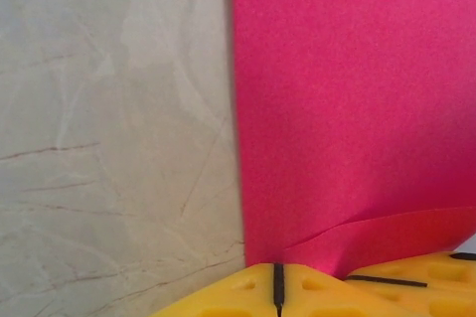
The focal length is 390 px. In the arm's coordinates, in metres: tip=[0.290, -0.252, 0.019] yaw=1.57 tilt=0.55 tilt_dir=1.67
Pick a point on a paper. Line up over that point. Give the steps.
Paper: pixel (389, 17)
Where the gripper would land: (274, 279)
Error right in the image ≈ 0.028 m
Error up in the image ≈ 0.060 m
Image right, in the arm's axes = (cos(yaw), sin(yaw)) = (cos(1.57), sin(1.57)) = (0.001, 1.000)
Image up, in the arm's axes = (-sin(yaw), cos(yaw)) = (-1.000, 0.001)
Move = error right * image right + error up * image up = 0.028 * (0.001, 1.000) + 0.060 * (-1.000, 0.001) = (-0.060, 0.028) m
Target = tip + move = (0.290, -0.252) + (-0.060, 0.028) = (0.230, -0.224) m
Length of the move = sqrt((-0.060)^2 + 0.028^2) = 0.066 m
Already lined up (within 0.02 m)? 0.066 >= 0.02, so no
